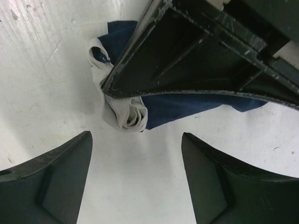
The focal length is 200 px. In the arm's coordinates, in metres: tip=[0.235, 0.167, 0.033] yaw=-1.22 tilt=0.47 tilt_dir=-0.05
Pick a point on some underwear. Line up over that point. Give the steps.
Underwear: at (187, 106)
Spot straight below the gripper: (133, 131)
Offset right in the image ≈ 0.047 m
Offset up in the image ≈ 0.012 m
Image right, in the arm's axes = (cos(yaw), sin(yaw)) = (cos(-1.22), sin(-1.22)) = (0.344, -0.939)
Image up, in the arm's axes = (-sin(yaw), cos(yaw)) = (0.939, 0.344)
Move = offset right × image right + offset up × image up = 0.047 × (0.344, -0.939) + 0.012 × (0.939, 0.344) = (0.027, -0.040) m
New position = tip + move = (0.235, 0.167) + (0.027, -0.040) = (0.262, 0.127) m
Distance to move = √(0.027² + (-0.040)²) = 0.048 m
Already lined up (within 0.02 m)? 0.048 ≥ 0.02, so no
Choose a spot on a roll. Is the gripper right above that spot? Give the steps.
Roll: at (130, 117)
Spot straight below the gripper: (133, 131)
Offset right in the image ≈ -0.002 m
Offset up in the image ≈ 0.011 m
Image right, in the arm's axes = (cos(yaw), sin(yaw)) = (cos(-1.22), sin(-1.22)) = (0.344, -0.939)
Image up, in the arm's axes = (-sin(yaw), cos(yaw)) = (0.939, 0.344)
Move = offset right × image right + offset up × image up = -0.002 × (0.344, -0.939) + 0.011 × (0.939, 0.344) = (0.010, 0.006) m
New position = tip + move = (0.235, 0.167) + (0.010, 0.006) = (0.245, 0.173) m
Distance to move = √(0.010² + 0.006²) = 0.012 m
Lined up (within 0.02 m)? 0.012 < 0.02, so yes
